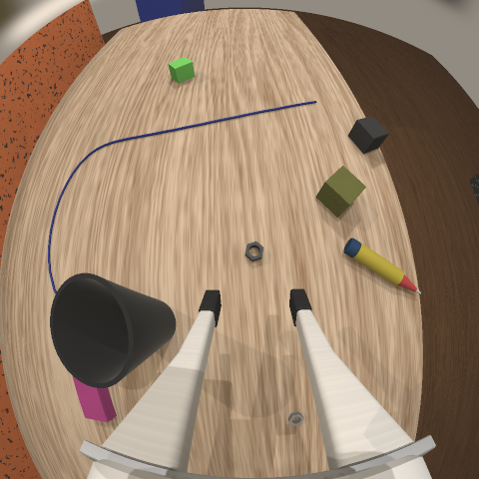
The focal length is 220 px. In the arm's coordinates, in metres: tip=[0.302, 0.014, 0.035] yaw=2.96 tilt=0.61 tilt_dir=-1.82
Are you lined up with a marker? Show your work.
Marker: pixel (378, 264)
Going straight down, the gripper lands at: (252, 300)
Gap right in the picture ≈ 0.126 m
Gap up in the picture ≈ 0.027 m
Picture right, in the arm's axes = (cos(yaw), sin(yaw)) = (cos(2.96), sin(2.96)) = (-0.984, 0.181)
Picture up, in the arm's axes = (-sin(yaw), cos(yaw)) = (-0.181, -0.984)
Move = gap right × picture right + gap up × picture up = 0.126 × (-0.984, 0.181) + 0.027 × (-0.181, -0.984) = (-0.129, -0.004) m
New position = tip + move = (0.302, 0.014) + (-0.129, -0.004) = (0.173, 0.010) m
Length of the move = √((-0.129)² + (-0.004)²) = 0.129 m
Lined up (within 0.02 m)? 0.129 ≥ 0.02, so no
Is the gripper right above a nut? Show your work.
Nut: pixel (253, 245)
Going straight down, the gripper lands at: (252, 300)
Gap right in the picture ≈ 0.002 m
Gap up in the picture ≈ 0.051 m
Picture right, in the arm's axes = (cos(yaw), sin(yaw)) = (cos(2.96), sin(2.96)) = (-0.984, 0.181)
Picture up, in the arm's axes = (-sin(yaw), cos(yaw)) = (-0.181, -0.984)
Move = gap right × picture right + gap up × picture up = 0.002 × (-0.984, 0.181) + 0.051 × (-0.181, -0.984) = (-0.011, -0.050) m
New position = tip + move = (0.302, 0.014) + (-0.011, -0.050) = (0.291, -0.036) m
Length of the move = √((-0.011)² + (-0.050)²) = 0.051 m
Lined up (within 0.02 m)? 0.051 ≥ 0.02, so no
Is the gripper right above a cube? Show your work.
Cube: pixel (340, 191)
Going straight down, the gripper lands at: (252, 300)
Gap right in the picture ≈ 0.086 m
Gap up in the picture ≈ 0.098 m
Picture right, in the arm's axes = (cos(yaw), sin(yaw)) = (cos(2.96), sin(2.96)) = (-0.984, 0.181)
Picture up, in the arm's axes = (-sin(yaw), cos(yaw)) = (-0.181, -0.984)
Move = gap right × picture right + gap up × picture up = 0.086 × (-0.984, 0.181) + 0.098 × (-0.181, -0.984) = (-0.102, -0.081) m
New position = tip + move = (0.302, 0.014) + (-0.102, -0.081) = (0.200, -0.067) m
Length of the move = √((-0.102)² + (-0.081)²) = 0.130 m
Lined up (within 0.02 m)? 0.130 ≥ 0.02, so no
